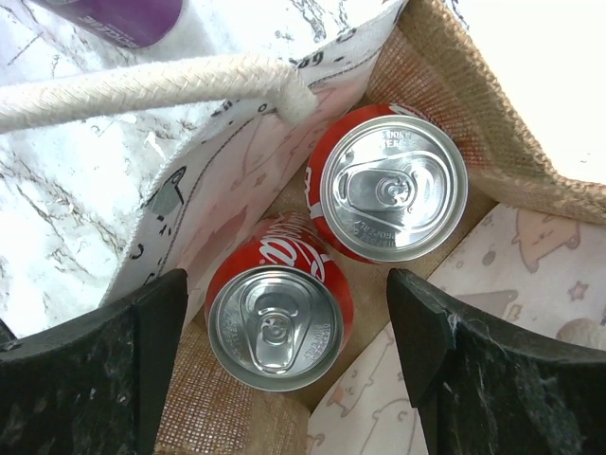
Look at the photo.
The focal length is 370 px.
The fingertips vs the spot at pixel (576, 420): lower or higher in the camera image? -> Higher
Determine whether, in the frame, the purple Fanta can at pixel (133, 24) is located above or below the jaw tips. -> Above
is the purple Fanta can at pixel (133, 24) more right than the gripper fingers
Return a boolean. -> False
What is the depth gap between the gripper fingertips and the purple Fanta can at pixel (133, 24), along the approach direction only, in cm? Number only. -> 13.0
